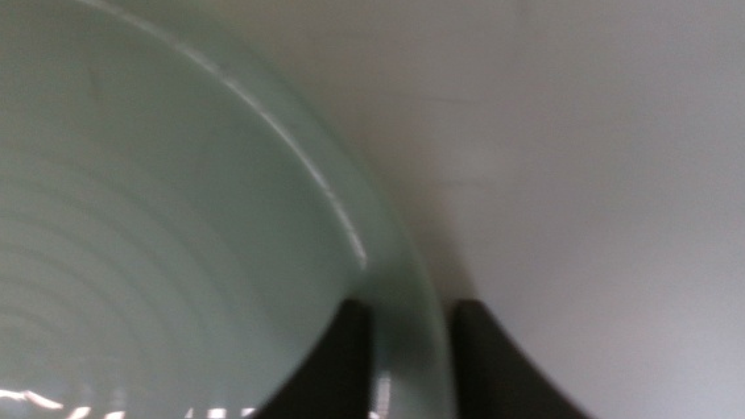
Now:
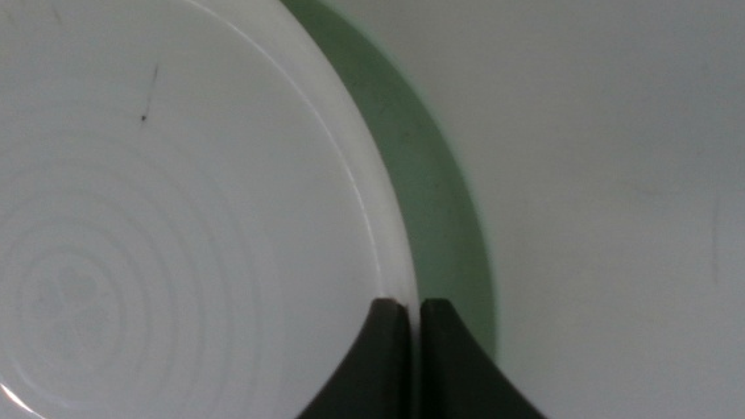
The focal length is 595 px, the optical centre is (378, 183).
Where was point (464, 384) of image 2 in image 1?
on the gripper
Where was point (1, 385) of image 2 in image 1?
out of view
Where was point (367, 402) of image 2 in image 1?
on the gripper
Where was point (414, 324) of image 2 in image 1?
on the gripper
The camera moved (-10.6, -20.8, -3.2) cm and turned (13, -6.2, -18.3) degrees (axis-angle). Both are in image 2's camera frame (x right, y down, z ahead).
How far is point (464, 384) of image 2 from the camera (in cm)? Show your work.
Same point in image 1: it moves with the camera, so can't triangulate
Depth ≈ 8.4 cm
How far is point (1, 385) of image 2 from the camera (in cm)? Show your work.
Same point in image 1: out of view, so can't triangulate
Depth ≈ 15.2 cm
